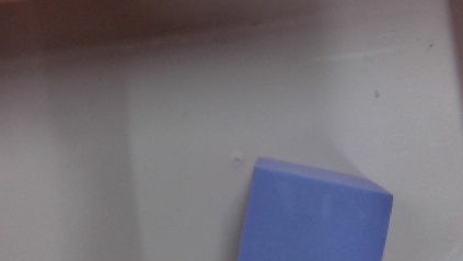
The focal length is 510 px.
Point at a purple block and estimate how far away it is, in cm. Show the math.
Location: (315, 223)
Opposite edges: (242, 234), (380, 260)
Size in pixels = √((380 − 242)² + (260 − 234)²) = 140 px
Real size ≈ 5.9 cm
Distance from the camera = focal length × real size / size in pixels = 510 × 5.9 / 140 = 21.5 cm
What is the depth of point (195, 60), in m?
0.293
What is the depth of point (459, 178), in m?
0.269
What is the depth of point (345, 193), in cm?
21.8
